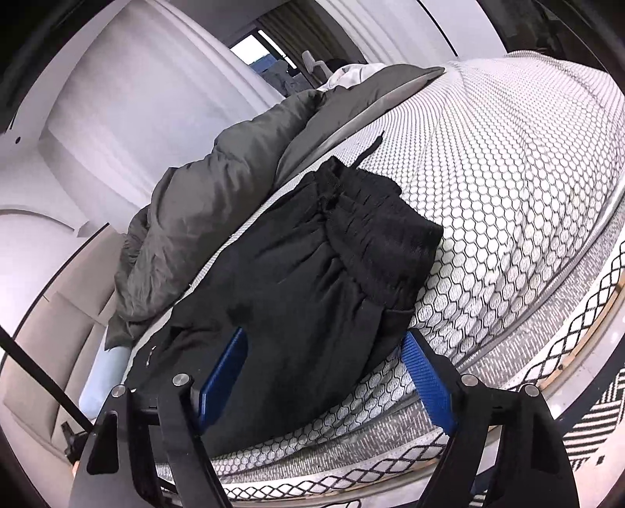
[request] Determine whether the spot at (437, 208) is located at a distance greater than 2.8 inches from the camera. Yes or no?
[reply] Yes
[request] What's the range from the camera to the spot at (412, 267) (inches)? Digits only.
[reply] 4.8
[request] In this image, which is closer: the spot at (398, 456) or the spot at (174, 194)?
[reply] spot at (398, 456)
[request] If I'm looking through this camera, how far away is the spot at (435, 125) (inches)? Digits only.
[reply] 10.1
